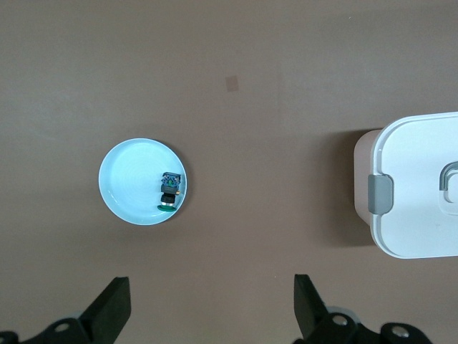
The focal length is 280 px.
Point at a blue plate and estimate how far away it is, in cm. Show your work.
Location: (132, 168)
Endpoints: (142, 138), (142, 224)
Apparent span = 224 - 138 = 86 px
Actual span ~ 18.3 cm
Depth = focal length * actual span / apparent span = 280 * 18.3 / 86 = 59.6 cm
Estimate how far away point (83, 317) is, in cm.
11.4
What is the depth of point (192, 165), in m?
0.591
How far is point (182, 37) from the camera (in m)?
0.549
